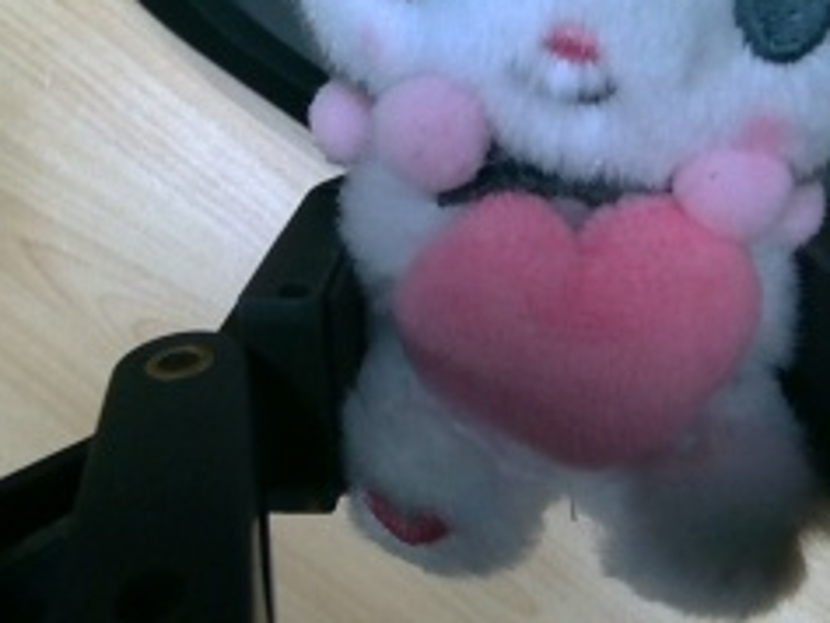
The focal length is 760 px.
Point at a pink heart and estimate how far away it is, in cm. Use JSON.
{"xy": [576, 330], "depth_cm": 5.9}
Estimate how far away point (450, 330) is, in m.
0.063
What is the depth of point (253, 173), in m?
0.233
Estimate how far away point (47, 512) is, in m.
0.064
